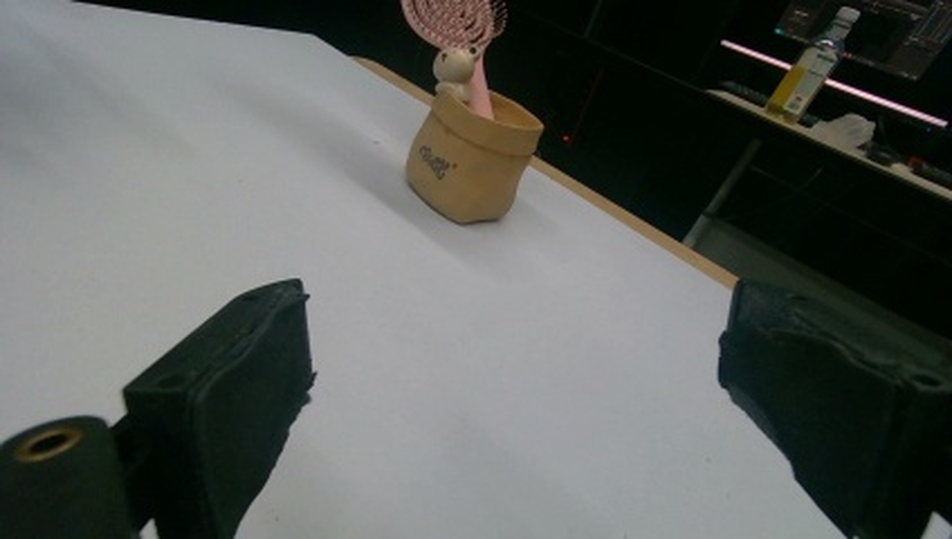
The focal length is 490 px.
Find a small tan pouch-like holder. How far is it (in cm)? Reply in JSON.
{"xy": [470, 151], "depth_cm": 31.5}
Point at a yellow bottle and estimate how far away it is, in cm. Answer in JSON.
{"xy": [798, 88], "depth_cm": 111.1}
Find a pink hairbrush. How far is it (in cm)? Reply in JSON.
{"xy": [456, 25], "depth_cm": 33.4}
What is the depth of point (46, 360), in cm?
16.5
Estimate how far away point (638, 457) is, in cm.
21.6
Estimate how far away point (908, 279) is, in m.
1.382
